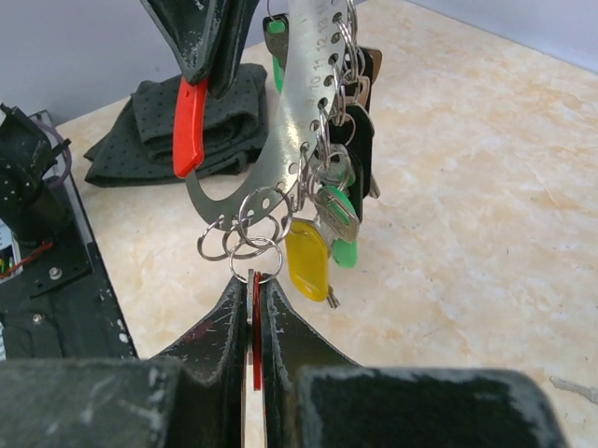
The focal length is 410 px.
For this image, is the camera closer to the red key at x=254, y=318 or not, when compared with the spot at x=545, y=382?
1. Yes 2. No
1.
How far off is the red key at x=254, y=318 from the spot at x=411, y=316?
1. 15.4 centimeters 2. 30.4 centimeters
2.
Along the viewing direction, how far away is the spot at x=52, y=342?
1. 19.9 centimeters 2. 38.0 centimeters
2.
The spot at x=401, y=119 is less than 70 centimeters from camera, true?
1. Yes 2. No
1.
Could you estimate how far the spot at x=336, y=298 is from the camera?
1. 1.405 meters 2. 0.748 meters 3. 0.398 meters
3.
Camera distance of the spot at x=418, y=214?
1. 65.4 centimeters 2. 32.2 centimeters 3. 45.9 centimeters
3.
